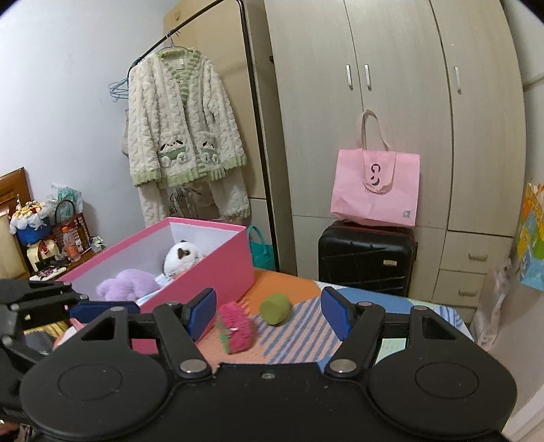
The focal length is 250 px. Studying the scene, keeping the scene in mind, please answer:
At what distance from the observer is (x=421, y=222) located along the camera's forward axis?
0.90 metres

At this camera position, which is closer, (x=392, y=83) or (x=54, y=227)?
(x=392, y=83)

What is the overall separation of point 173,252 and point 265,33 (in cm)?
131.6

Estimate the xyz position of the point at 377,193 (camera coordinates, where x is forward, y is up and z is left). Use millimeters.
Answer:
(826, 149, -387)

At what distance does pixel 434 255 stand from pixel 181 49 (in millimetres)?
1481

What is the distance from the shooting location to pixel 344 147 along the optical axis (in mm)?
935

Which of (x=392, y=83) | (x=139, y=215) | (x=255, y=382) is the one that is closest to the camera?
(x=255, y=382)

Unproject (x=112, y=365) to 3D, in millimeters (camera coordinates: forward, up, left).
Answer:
(49, -33, 39)

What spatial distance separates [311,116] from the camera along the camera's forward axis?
945mm

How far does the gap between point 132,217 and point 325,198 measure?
124.4 centimetres

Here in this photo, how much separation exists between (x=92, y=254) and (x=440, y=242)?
1605mm

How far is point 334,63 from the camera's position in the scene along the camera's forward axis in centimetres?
80.1

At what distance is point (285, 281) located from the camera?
0.45 m

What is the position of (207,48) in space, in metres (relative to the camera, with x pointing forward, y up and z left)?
(1.116, 1.060, 0.338)

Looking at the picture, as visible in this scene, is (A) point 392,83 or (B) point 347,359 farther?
(A) point 392,83

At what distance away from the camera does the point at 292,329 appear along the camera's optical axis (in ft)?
1.12

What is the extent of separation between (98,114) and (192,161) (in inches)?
32.72

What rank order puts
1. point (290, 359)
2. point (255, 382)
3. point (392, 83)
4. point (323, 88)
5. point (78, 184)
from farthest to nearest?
1. point (78, 184)
2. point (323, 88)
3. point (392, 83)
4. point (290, 359)
5. point (255, 382)

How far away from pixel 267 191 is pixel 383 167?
0.44 meters

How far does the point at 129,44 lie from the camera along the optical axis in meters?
1.14

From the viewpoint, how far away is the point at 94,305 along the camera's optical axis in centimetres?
15.5

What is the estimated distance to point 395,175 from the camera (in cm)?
78.8

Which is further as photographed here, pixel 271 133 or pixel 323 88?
pixel 271 133
